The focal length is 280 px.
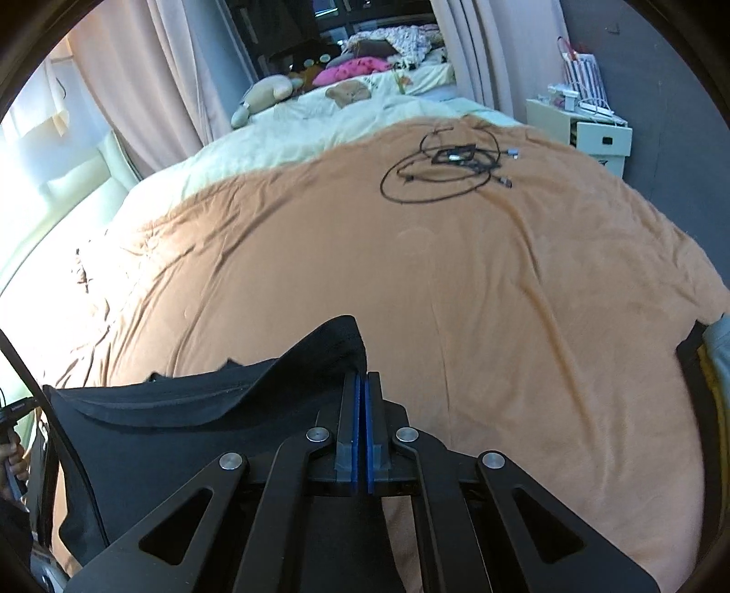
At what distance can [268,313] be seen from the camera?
384 mm

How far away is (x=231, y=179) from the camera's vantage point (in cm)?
71.5

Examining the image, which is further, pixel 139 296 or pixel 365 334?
pixel 139 296

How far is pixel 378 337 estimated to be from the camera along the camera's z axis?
0.976 feet

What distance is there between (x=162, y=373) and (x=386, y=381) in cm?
37.5

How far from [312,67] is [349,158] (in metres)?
1.36

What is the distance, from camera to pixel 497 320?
0.867 ft

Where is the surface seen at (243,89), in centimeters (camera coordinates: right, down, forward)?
(-70.8, -131.7, 122.6)

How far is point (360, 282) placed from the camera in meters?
0.37

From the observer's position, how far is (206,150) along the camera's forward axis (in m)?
0.95

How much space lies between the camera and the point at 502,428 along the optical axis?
0.19 metres

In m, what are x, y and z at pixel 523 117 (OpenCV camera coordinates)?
(0.830, -0.968, 1.022)

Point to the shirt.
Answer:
(205, 410)

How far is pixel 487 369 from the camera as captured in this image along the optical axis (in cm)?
23.4

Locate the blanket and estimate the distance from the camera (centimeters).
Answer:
(502,297), 28.0 centimeters

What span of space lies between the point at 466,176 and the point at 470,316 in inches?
12.68

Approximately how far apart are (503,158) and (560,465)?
21.56 inches

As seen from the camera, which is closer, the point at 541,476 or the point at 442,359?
the point at 541,476

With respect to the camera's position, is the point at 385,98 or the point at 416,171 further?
the point at 385,98
